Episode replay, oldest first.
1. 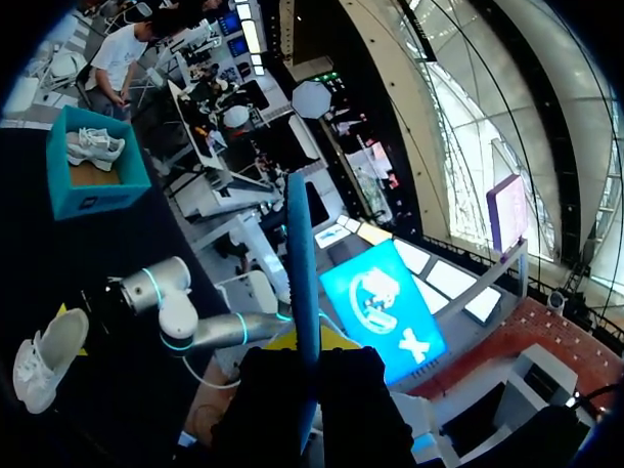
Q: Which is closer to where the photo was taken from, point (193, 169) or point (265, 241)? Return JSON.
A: {"result": "point (193, 169)"}
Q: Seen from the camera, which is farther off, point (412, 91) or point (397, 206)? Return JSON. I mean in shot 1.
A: {"result": "point (397, 206)"}
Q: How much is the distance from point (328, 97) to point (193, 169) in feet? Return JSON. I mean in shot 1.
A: {"result_ft": 11}
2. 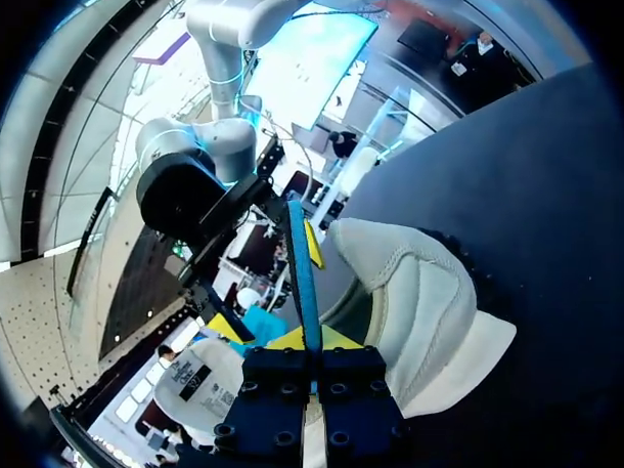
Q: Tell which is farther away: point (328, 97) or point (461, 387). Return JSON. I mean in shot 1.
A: {"result": "point (328, 97)"}
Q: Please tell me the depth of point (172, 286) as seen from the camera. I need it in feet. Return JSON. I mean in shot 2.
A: {"result_ft": 21}
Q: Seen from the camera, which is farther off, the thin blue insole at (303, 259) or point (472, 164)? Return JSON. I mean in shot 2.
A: {"result": "point (472, 164)"}
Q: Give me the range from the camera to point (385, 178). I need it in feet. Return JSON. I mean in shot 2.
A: {"result_ft": 2}
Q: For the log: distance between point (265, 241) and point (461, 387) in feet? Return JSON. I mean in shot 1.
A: {"result_ft": 9}
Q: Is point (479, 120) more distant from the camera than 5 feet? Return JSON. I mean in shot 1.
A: {"result": true}
